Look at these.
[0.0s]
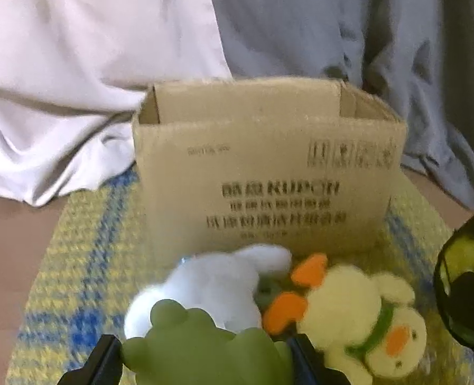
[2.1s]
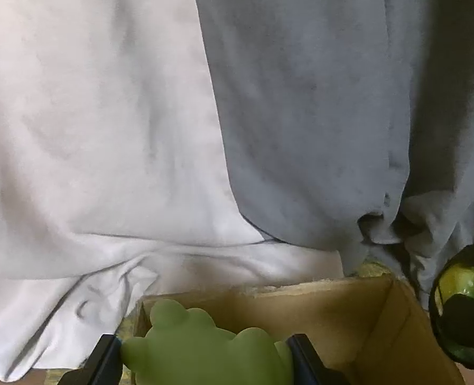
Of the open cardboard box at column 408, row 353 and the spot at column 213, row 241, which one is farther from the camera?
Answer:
The spot at column 213, row 241
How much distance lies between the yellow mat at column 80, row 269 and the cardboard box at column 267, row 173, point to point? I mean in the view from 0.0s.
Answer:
224 millimeters
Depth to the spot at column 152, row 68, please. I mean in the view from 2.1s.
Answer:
297 millimeters
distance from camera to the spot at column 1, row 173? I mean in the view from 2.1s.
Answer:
245 millimeters
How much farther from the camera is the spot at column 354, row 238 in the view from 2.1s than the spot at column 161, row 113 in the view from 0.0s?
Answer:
79 millimeters
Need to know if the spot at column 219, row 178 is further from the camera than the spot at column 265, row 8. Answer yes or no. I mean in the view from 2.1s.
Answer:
Yes
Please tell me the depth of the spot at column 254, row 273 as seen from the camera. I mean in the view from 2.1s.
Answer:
422 millimeters
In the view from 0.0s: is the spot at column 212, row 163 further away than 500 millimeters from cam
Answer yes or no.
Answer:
No
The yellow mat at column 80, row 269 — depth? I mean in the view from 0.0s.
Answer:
318 millimeters
